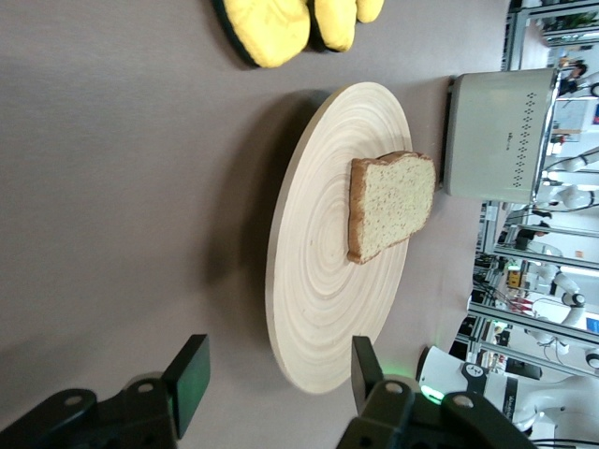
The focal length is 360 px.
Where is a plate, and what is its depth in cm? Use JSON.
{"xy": [318, 280], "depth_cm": 36.5}
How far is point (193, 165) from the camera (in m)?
0.232
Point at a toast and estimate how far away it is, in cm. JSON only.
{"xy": [387, 207], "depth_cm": 41.1}
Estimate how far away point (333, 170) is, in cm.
34.8
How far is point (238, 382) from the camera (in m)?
0.307
